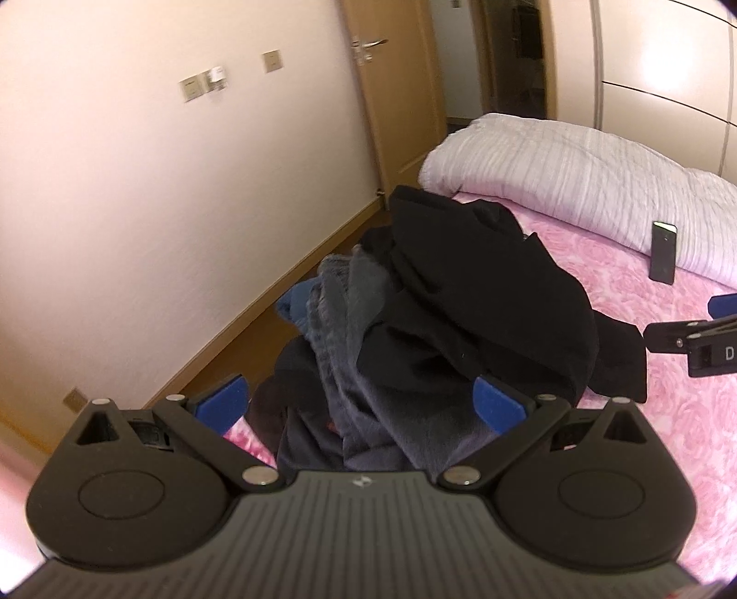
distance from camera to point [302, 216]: 1.53m
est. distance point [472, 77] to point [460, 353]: 2.93m
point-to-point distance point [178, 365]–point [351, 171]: 1.22m
